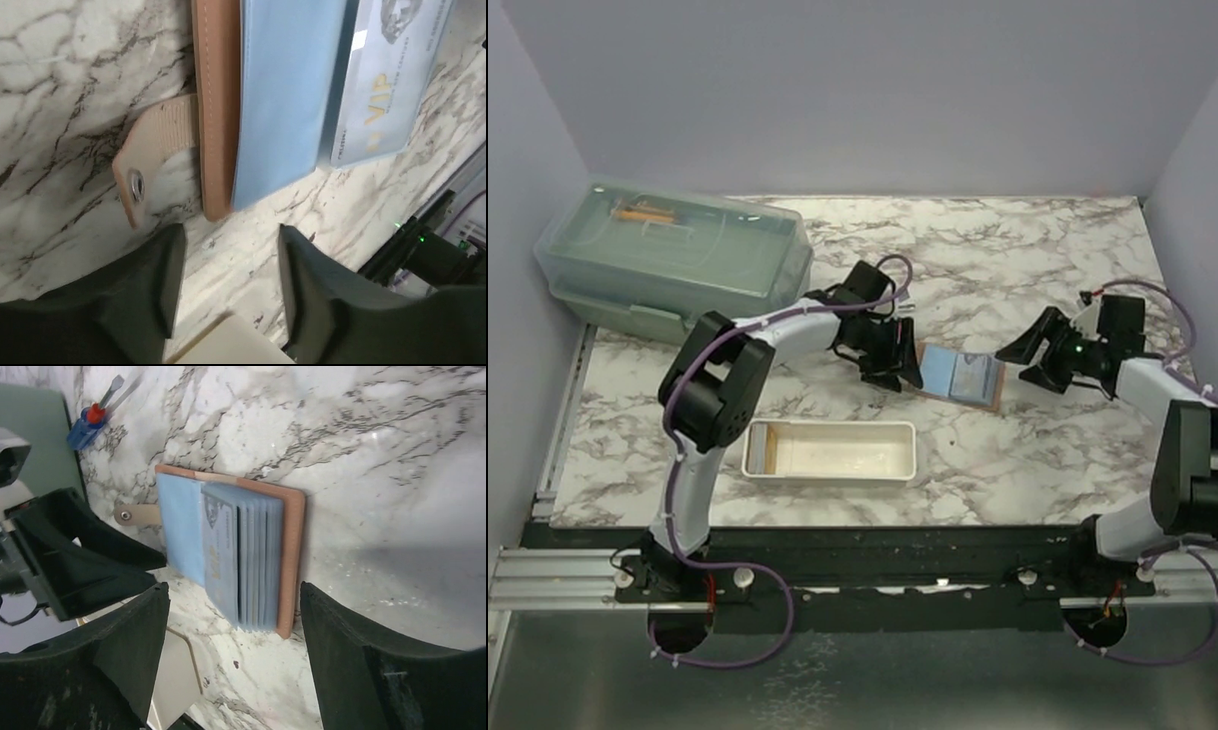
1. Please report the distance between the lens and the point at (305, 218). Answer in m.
Approximately 0.229 m
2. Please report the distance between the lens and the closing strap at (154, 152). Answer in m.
Approximately 0.121 m
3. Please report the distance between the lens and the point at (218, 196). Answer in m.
Approximately 0.145 m
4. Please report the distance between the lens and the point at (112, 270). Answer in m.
Approximately 0.090 m
